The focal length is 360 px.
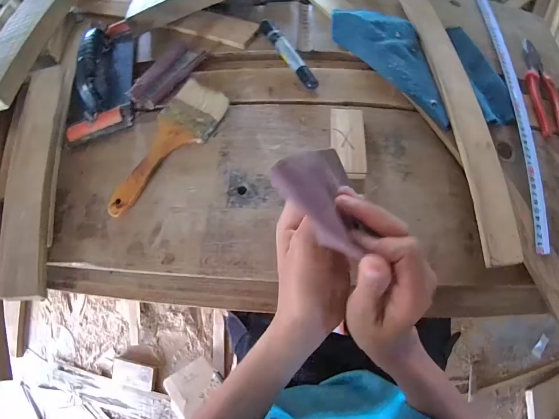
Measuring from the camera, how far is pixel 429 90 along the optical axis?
372 millimetres

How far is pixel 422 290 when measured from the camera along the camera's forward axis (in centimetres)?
20.2

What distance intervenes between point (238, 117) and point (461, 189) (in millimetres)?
262

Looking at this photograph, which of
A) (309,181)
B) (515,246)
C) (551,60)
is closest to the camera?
(309,181)

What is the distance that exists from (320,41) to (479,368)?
45.30 inches

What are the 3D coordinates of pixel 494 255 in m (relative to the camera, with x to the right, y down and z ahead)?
(0.206, 0.039, 0.294)

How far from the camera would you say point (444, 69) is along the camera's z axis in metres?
0.375

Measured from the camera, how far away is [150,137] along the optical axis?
401mm

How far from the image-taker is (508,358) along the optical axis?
3.268 feet

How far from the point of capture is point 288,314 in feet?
0.764

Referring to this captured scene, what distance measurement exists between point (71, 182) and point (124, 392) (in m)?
1.031

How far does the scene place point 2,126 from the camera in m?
0.409

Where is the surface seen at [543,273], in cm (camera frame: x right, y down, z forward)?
(28.0, 6.0, 29.5)

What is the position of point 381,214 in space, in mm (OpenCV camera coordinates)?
(63, 2, 215)

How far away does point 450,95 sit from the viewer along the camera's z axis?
360mm

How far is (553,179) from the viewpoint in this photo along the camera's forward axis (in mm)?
346

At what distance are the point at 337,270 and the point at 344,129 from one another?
0.188 meters

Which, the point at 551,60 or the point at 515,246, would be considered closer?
the point at 515,246

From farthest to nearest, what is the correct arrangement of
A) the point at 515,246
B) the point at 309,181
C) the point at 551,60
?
the point at 551,60 > the point at 515,246 > the point at 309,181

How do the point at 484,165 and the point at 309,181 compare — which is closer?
the point at 309,181

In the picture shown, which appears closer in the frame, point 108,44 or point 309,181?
point 309,181

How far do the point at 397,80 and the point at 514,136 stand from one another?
0.550ft

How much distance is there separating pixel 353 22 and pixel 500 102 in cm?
21.2
